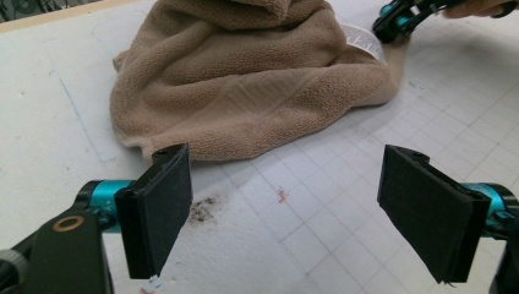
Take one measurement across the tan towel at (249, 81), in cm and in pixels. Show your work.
Actual size: about 26.1 cm
Edges: (116, 81), (400, 81)
Size in pixels = 400 - 116 = 284 px
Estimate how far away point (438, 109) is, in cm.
24.6
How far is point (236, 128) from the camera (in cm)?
19.9
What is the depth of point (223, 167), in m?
0.198
